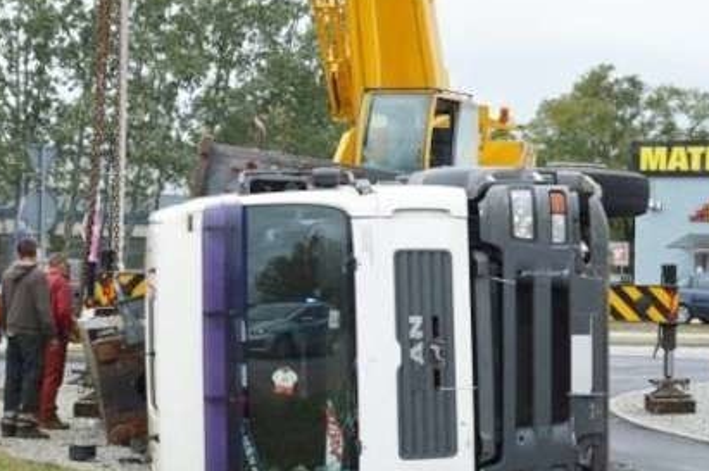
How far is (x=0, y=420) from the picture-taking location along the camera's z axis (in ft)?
51.6

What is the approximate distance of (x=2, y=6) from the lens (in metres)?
54.4

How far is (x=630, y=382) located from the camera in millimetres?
24138

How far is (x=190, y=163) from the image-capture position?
5273 centimetres

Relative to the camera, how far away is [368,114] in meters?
17.4

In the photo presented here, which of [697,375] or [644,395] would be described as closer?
[644,395]

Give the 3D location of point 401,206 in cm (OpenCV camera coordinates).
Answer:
(28, -18, 1002)

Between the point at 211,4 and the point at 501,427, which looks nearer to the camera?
the point at 501,427

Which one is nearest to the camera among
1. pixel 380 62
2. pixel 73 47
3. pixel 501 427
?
pixel 501 427

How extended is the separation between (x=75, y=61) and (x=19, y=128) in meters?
2.83

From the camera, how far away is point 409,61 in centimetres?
1868

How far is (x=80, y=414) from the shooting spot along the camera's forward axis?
16918 mm

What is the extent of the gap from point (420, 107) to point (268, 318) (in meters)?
7.20

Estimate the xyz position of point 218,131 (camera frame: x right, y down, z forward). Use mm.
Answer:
(-4446, -3377, 54264)

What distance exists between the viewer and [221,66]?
5538 cm

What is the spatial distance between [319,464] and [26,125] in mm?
45408

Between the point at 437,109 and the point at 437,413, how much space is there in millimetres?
7499

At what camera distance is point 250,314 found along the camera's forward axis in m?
10.3

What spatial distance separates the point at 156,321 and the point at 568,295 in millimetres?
2695

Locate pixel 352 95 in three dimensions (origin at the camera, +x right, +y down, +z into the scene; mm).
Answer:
(-20, -1592, 18927)

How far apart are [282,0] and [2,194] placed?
11.3 m

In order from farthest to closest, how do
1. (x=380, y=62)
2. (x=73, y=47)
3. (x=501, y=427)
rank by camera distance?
(x=73, y=47) > (x=380, y=62) > (x=501, y=427)

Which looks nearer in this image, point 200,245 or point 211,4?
point 200,245
